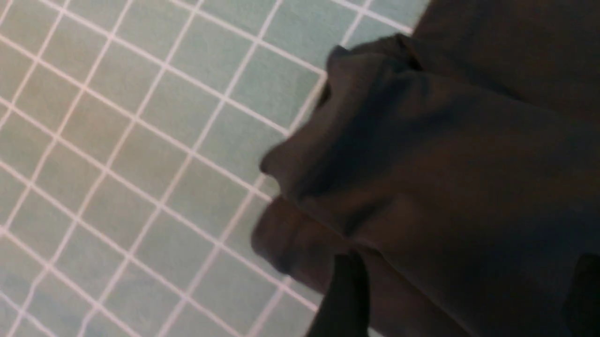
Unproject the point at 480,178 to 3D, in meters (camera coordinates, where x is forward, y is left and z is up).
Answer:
(0.193, -0.078, -0.001)

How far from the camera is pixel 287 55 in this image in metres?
0.24

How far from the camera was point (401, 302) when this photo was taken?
20.3 cm

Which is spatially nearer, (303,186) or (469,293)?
(469,293)

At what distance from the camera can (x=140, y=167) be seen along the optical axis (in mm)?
264

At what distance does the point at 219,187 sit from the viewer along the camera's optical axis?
0.25m

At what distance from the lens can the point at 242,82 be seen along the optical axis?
246 mm

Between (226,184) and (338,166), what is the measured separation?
6.9cm

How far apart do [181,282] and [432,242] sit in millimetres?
147

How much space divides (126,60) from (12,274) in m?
0.17

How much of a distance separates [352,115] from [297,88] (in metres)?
0.04

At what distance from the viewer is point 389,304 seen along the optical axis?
204mm

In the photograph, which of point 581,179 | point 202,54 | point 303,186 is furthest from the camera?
point 202,54

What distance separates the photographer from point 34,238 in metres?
0.29

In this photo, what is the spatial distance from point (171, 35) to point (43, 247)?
0.16 meters

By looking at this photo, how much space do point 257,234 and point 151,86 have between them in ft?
0.38

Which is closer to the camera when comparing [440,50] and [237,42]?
[440,50]

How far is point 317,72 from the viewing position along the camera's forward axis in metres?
0.23

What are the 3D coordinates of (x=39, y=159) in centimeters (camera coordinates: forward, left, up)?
(29.0, 18.3, 1.1)

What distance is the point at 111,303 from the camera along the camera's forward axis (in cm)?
26.5

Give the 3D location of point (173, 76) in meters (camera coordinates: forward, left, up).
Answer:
(0.260, 0.082, 0.061)

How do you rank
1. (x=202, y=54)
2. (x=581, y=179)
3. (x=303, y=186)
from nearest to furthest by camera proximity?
(x=581, y=179) → (x=303, y=186) → (x=202, y=54)

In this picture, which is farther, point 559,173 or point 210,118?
point 210,118
